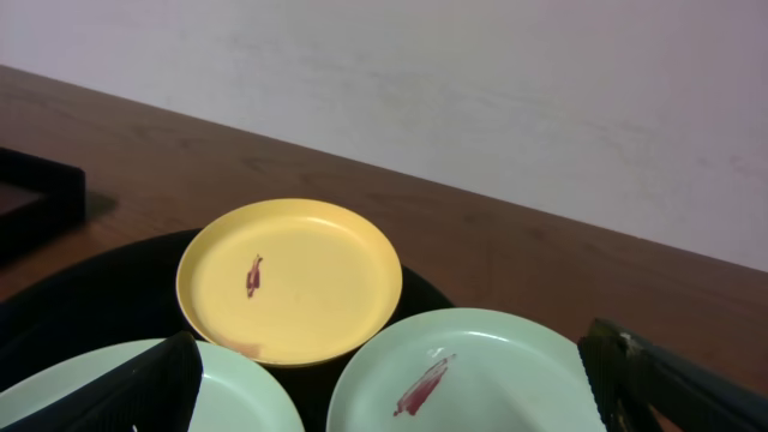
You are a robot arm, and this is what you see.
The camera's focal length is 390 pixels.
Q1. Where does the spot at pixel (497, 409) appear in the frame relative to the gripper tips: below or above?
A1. The spot at pixel (497, 409) appears below the gripper tips in the frame.

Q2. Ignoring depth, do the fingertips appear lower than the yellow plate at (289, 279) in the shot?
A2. Yes.

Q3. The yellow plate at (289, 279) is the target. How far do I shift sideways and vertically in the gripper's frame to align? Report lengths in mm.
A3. The gripper should go 81 millimetres to the left and 123 millimetres down.

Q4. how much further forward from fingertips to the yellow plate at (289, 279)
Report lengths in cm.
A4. About 21.6 centimetres.

